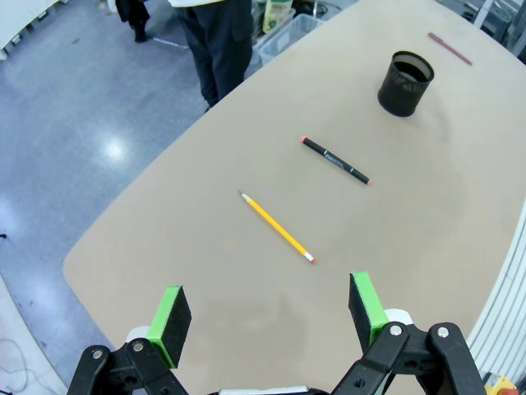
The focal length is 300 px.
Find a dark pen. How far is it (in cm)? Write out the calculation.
Location: (335, 160)
Opposite edges: (303, 138), (368, 182)
Size in pixels = √((368 − 303)² + (182 − 138)²) = 78 px
Physical size ≈ 13.2 cm
Depth = focal length × physical size ÷ size in pixels = 300 × 13.2 ÷ 78 = 50.8 cm
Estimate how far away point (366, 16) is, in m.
0.633
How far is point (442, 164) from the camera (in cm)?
47.9
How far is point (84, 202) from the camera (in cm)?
151.7
